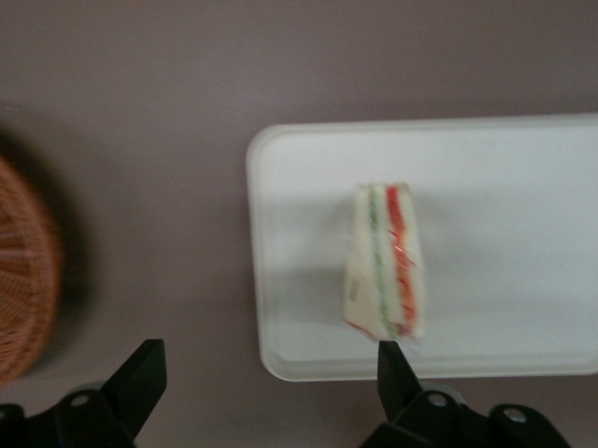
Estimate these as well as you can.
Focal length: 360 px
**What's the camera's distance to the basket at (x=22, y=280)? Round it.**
Around 36 cm.

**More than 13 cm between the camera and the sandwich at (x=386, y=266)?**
yep

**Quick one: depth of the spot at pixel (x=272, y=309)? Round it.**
Roughly 38 cm.

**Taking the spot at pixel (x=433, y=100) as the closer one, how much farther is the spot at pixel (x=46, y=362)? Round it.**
Estimated 7 cm.

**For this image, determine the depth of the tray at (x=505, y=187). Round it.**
The tray at (x=505, y=187) sits about 35 cm away.

